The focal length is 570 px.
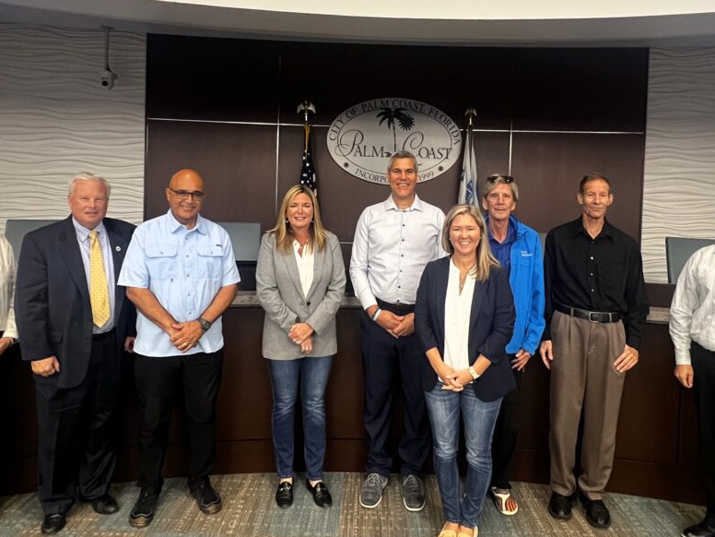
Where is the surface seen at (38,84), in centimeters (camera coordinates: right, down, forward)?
(-275, -159, 492)

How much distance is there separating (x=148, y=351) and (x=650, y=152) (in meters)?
4.58

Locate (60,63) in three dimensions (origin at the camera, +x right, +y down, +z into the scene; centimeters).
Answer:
(-258, -178, 494)

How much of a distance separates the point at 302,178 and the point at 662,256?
3.34 metres

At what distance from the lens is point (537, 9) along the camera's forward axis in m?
3.45

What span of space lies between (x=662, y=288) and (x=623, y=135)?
215cm

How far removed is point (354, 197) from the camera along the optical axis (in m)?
5.22

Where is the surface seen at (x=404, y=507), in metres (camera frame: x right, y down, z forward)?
(0.24, 1.21, 2.93)

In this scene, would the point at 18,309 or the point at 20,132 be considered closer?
the point at 18,309

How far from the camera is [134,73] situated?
16.3 ft

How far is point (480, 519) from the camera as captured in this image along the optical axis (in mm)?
2841

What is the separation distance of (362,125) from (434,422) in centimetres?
331

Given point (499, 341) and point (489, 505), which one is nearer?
point (499, 341)

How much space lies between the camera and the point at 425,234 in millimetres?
2904

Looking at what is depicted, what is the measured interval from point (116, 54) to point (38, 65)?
668mm

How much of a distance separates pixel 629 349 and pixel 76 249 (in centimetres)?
263

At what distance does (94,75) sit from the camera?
4.98m

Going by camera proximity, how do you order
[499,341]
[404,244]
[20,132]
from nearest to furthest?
[499,341], [404,244], [20,132]

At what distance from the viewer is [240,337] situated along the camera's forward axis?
10.2ft

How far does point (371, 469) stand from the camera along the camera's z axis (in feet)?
9.98

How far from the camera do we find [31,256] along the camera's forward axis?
2.53 meters

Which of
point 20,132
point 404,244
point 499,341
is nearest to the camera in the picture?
point 499,341
